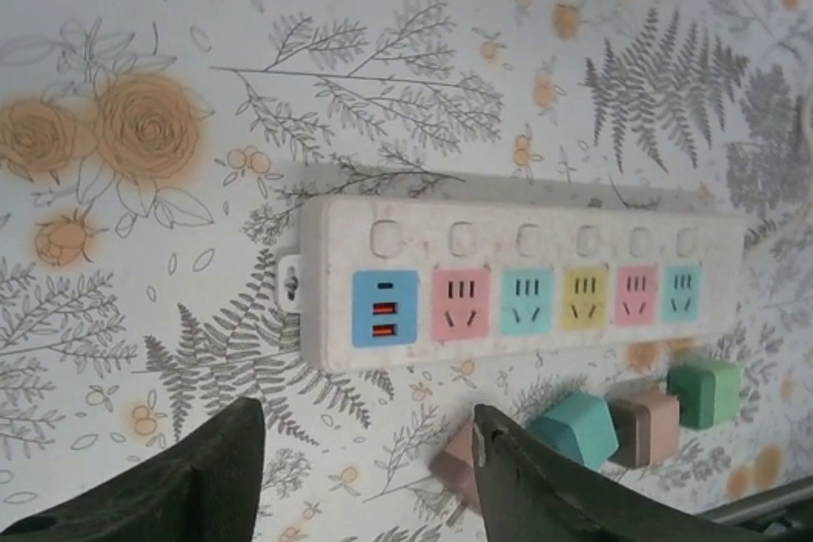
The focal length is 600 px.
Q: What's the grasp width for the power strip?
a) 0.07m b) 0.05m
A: a
